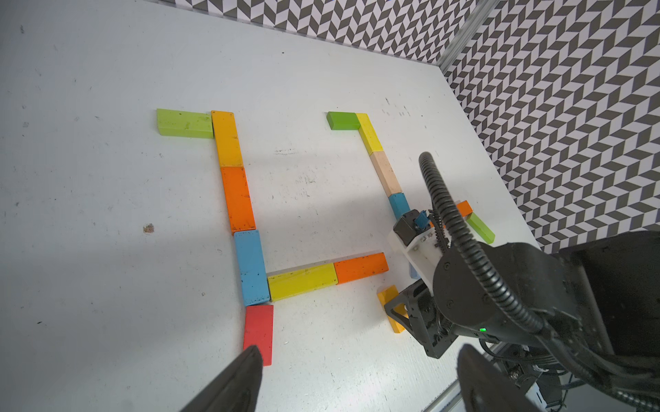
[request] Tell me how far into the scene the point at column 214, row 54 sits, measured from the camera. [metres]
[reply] 0.397m, roughly.
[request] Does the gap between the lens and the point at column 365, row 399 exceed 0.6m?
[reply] No.
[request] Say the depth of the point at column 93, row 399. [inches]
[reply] 7.8in, roughly.
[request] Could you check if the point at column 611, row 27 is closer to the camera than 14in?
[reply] No.
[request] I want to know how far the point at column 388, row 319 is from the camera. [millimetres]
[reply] Its depth is about 348mm.
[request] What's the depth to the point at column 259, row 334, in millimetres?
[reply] Its depth is about 260mm.
